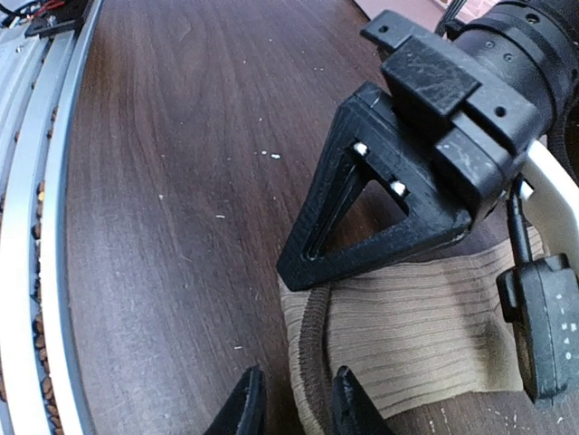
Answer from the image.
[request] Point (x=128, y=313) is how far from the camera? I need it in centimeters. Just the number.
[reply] 11.9
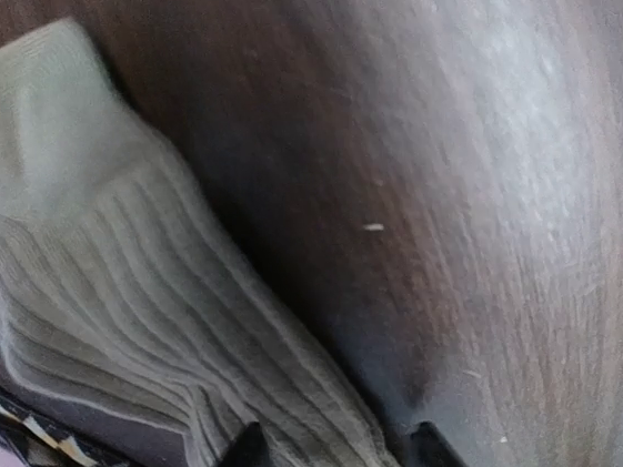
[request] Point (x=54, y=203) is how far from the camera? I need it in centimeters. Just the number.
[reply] 7.1
